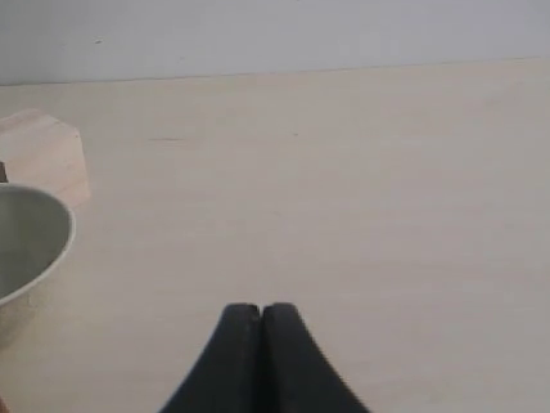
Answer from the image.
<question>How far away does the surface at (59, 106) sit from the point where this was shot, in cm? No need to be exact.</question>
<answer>approximately 62 cm</answer>
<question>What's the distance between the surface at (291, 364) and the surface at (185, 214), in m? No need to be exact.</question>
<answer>approximately 0.38 m</answer>
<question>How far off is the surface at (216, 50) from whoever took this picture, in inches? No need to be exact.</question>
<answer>approximately 26 in</answer>
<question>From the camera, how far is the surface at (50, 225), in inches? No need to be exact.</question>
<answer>approximately 15 in</answer>
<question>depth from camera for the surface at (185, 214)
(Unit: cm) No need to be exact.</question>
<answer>approximately 47 cm</answer>
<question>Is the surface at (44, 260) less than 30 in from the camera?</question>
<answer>yep</answer>
